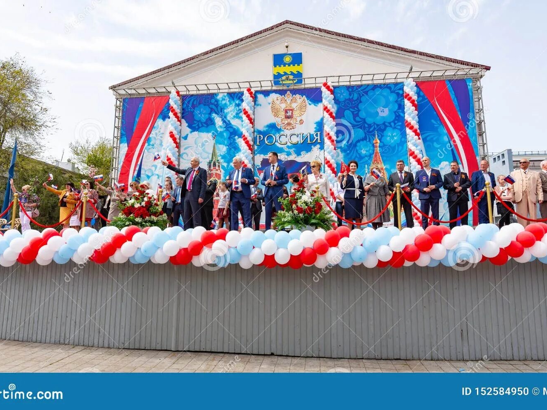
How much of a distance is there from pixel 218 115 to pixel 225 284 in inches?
324

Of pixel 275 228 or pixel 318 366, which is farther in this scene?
pixel 275 228

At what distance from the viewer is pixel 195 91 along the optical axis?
46.3 feet

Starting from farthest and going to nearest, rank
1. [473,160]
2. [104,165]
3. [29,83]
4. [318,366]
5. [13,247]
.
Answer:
[104,165], [29,83], [473,160], [13,247], [318,366]

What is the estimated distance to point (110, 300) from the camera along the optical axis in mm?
4911

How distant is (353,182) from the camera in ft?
23.4

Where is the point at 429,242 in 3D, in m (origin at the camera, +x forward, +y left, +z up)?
(4.19, -1.81, -0.44)

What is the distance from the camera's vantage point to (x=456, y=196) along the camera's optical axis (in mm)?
7333

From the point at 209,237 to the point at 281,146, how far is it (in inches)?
291

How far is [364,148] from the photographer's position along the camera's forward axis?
1100 centimetres

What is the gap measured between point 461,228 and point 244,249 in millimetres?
2604

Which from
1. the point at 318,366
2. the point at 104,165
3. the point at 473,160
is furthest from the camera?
the point at 104,165

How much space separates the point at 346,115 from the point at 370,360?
27.0 ft

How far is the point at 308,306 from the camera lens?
464 centimetres

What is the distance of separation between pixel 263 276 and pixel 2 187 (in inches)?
907

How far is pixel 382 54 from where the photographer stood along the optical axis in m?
13.7

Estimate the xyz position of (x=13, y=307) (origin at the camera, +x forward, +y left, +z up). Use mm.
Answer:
(5246, 3728, -1474)

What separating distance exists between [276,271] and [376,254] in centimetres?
131

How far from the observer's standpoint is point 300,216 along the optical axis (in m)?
5.66

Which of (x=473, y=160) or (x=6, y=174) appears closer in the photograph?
(x=473, y=160)

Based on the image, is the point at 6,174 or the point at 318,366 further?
the point at 6,174

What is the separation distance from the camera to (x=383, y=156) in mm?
10907

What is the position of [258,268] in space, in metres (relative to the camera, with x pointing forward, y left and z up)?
(4.78, 0.20, -0.84)
